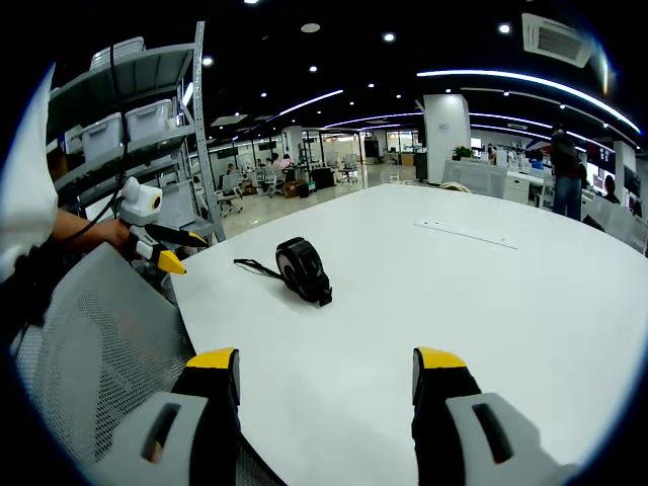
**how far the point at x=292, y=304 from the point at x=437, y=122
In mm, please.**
Approximately 5557 mm

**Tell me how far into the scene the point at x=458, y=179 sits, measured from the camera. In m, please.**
Approximately 1.079 m

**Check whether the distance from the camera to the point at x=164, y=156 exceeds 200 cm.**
No

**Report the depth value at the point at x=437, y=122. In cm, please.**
Approximately 398.1 cm

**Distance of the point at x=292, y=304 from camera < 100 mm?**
No

